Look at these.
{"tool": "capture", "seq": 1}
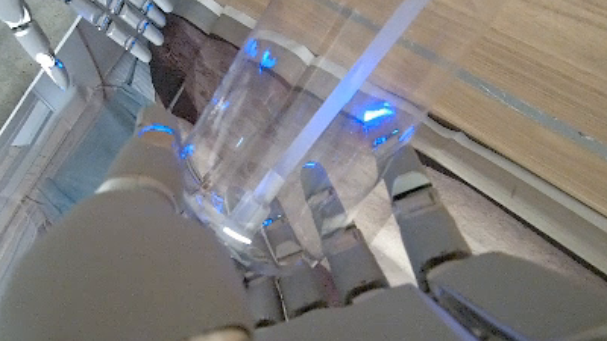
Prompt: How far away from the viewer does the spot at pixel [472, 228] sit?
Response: From the viewpoint of this photo, the spot at pixel [472, 228] is 39.2 centimetres away.

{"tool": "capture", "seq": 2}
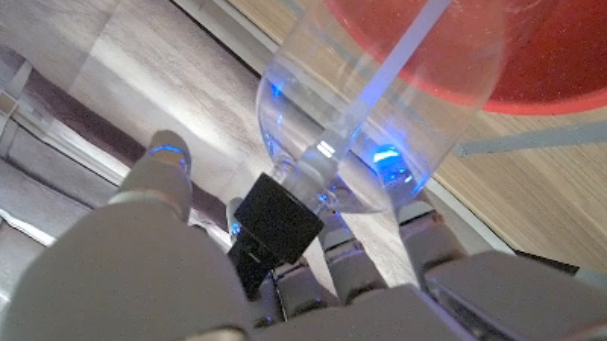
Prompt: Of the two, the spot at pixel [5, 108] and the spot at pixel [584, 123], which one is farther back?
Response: As for the spot at pixel [5, 108] and the spot at pixel [584, 123], the farther away is the spot at pixel [5, 108].

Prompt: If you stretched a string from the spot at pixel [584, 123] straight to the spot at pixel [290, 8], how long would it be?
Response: Measured in 3D, the distance from the spot at pixel [584, 123] to the spot at pixel [290, 8] is 27.2 centimetres.

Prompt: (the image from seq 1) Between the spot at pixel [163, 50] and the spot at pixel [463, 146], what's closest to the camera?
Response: Between the spot at pixel [163, 50] and the spot at pixel [463, 146], the one that comes first in depth is the spot at pixel [463, 146].

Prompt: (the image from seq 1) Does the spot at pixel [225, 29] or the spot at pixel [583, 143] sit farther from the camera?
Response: Of the spot at pixel [225, 29] and the spot at pixel [583, 143], the one farther from the camera is the spot at pixel [225, 29].

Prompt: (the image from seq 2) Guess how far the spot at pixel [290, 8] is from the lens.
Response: The spot at pixel [290, 8] lies at roughly 38.9 centimetres from the camera.

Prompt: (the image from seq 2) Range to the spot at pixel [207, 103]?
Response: The z-distance from the camera to the spot at pixel [207, 103] is 44.8 centimetres.

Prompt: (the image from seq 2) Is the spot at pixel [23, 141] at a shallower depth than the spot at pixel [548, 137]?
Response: No.

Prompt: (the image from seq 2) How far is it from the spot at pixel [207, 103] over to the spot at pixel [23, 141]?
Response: The estimated distance from the spot at pixel [23, 141] to the spot at pixel [207, 103] is 25.2 centimetres.

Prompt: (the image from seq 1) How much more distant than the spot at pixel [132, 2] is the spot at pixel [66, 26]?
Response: Seen from the camera, the spot at pixel [66, 26] lies further off than the spot at pixel [132, 2] by about 41.3 centimetres.

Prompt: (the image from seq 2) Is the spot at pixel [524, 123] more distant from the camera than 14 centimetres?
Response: Yes.

